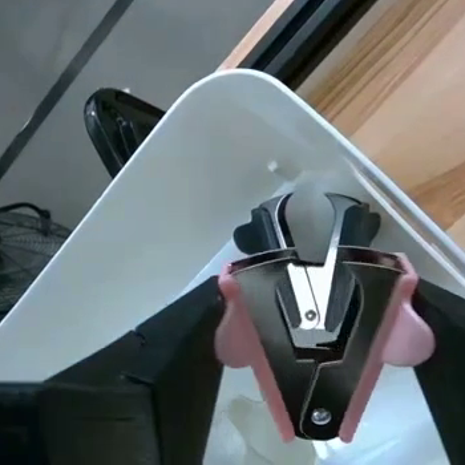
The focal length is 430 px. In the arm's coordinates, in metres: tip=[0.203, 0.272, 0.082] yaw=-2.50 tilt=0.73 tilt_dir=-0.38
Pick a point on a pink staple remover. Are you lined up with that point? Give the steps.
Pink staple remover: at (312, 312)
Where the gripper would land, going straight down: (316, 304)
Error right in the image: about 0.004 m
Error up in the image: about -0.003 m
Image right, in the arm's axes = (cos(yaw), sin(yaw)) = (cos(-2.50), sin(-2.50)) = (-0.801, -0.598)
Image up, in the arm's axes = (-sin(yaw), cos(yaw)) = (0.598, -0.801)
Move = error right * image right + error up * image up = 0.004 * (-0.801, -0.598) + (-0.003) * (0.598, -0.801) = (-0.005, 0.000) m
New position = tip + move = (0.203, 0.272) + (-0.005, 0.000) = (0.198, 0.272) m
Distance to move = sqrt((-0.005)^2 + 0.000^2) = 0.005 m
Lined up (within 0.02 m)? 0.005 < 0.02, so yes
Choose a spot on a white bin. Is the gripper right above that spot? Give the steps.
White bin: at (181, 186)
Where the gripper would land, going straight down: (316, 304)
Error right in the image: about -0.053 m
Error up in the image: about 0.044 m
Image right, in the arm's axes = (cos(yaw), sin(yaw)) = (cos(-2.50), sin(-2.50)) = (-0.801, -0.598)
Image up, in the arm's axes = (-sin(yaw), cos(yaw)) = (0.598, -0.801)
Move = error right * image right + error up * image up = -0.053 * (-0.801, -0.598) + 0.044 * (0.598, -0.801) = (0.069, -0.004) m
New position = tip + move = (0.203, 0.272) + (0.069, -0.004) = (0.272, 0.268) m
Distance to move = sqrt(0.069^2 + (-0.004)^2) = 0.069 m
Lined up (within 0.02 m)? 0.069 >= 0.02, so no
